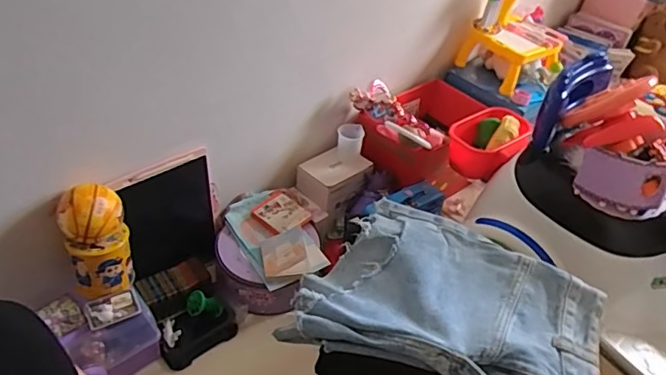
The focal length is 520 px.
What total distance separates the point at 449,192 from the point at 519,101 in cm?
27.7

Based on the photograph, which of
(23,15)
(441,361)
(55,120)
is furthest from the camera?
(55,120)

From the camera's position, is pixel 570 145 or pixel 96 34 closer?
pixel 96 34

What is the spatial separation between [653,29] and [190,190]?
4.764 ft

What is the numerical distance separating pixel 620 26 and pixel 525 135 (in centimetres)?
87.2

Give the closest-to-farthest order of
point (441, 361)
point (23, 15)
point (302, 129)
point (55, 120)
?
point (441, 361) → point (23, 15) → point (55, 120) → point (302, 129)

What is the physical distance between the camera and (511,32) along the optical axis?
4.155ft

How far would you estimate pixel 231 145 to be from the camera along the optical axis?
1.029 meters

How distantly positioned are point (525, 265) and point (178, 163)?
1.928 ft

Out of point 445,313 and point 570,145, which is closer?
point 445,313

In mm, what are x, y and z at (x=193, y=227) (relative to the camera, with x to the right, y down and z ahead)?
(-299, 86, 1119)

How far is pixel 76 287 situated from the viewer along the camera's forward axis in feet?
2.716

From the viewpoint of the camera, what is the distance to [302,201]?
1117mm

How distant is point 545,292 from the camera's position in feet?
2.181

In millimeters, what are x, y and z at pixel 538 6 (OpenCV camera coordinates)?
(562, -494, 1425)

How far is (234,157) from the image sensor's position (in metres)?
1.043

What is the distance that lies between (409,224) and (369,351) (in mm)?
202

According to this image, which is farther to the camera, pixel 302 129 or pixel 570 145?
pixel 302 129

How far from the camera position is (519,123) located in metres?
1.055

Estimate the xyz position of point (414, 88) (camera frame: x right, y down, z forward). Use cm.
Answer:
(20.3, -24.5, 128.9)

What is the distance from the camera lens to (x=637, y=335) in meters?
0.882

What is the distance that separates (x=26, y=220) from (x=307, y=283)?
1.473ft

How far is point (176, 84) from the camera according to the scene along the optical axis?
81.8 cm
